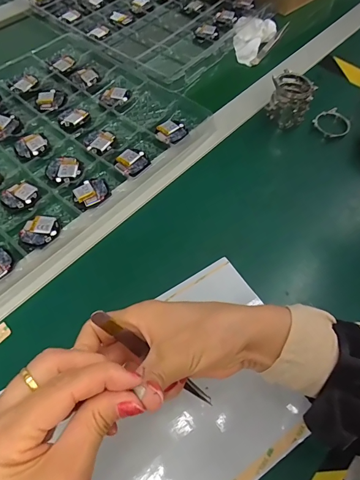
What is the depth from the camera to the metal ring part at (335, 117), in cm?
48.0
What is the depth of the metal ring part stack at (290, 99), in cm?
47.0
